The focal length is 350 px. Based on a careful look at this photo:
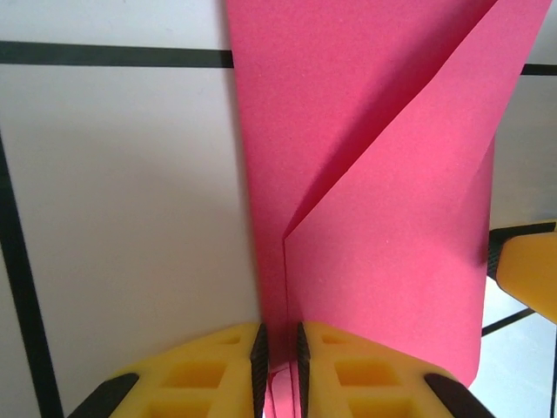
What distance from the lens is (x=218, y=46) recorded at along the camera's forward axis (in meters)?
0.078

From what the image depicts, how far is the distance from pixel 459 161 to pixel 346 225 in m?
0.047

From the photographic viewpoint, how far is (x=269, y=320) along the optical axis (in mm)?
91

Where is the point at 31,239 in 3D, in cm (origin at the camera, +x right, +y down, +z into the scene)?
(-4.9, 0.6, 6.8)

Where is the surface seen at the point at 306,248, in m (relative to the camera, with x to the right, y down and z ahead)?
(0.008, 0.010, 0.092)

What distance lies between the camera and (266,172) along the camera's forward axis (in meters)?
0.085

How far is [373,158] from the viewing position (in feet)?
0.319

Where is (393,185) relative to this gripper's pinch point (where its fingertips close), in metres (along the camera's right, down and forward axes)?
(0.033, -0.042, 0.007)

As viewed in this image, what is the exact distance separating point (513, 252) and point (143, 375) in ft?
0.321

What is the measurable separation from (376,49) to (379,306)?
0.073 metres

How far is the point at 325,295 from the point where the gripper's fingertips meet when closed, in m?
0.016

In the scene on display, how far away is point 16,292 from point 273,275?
5.6cm

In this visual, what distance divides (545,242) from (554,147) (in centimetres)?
7.8

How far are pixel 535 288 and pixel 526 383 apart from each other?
10.5 centimetres

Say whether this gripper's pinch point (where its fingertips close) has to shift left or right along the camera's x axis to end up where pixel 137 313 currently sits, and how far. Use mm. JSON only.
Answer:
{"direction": "left", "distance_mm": 33}

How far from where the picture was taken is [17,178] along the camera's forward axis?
66 millimetres

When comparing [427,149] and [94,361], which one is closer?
[94,361]

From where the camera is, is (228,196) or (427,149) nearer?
(228,196)

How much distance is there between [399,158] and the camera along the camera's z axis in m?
0.101

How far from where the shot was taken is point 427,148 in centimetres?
10.5

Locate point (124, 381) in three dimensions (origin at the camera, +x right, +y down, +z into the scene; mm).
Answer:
(-28, 31, 62)

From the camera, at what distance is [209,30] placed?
77 mm

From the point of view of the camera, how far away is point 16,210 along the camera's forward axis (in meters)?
0.066

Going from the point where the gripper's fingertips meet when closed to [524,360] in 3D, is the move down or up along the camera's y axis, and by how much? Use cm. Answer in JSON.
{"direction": "down", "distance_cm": 3.3}
